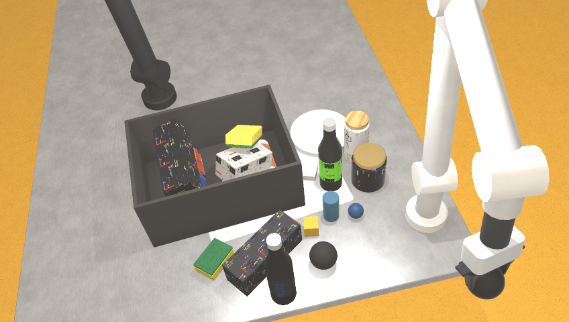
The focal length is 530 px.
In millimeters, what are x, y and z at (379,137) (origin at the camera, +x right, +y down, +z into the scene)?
(272, -66, 1504)

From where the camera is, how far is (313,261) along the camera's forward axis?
121.5 cm

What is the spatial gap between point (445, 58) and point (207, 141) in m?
0.769

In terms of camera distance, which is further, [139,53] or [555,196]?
[555,196]

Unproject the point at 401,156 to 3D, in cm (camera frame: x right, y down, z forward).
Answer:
(32.4, -1.2, 145.2)

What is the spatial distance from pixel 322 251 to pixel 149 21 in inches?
48.25

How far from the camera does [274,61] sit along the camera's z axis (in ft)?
5.802

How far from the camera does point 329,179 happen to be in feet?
4.446

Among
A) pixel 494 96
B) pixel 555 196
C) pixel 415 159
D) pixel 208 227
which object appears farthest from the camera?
pixel 555 196

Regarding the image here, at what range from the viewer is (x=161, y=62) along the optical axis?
1.567m

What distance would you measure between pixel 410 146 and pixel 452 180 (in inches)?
12.80

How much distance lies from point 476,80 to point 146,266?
88.3cm

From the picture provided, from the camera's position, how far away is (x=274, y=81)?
1.702 meters

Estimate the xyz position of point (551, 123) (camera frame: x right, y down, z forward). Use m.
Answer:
(1.277, -0.178, 2.510)

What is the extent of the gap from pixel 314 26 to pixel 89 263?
110.3 cm

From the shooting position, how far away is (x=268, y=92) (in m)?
1.444

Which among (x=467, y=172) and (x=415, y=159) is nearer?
(x=415, y=159)

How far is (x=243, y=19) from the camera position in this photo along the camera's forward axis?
6.369 ft

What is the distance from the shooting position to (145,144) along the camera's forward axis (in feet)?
4.789

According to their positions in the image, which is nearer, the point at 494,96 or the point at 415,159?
the point at 494,96

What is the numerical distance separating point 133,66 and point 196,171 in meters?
0.455

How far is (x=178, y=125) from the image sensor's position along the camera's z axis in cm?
137.0

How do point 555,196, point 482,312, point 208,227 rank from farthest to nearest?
point 555,196
point 482,312
point 208,227
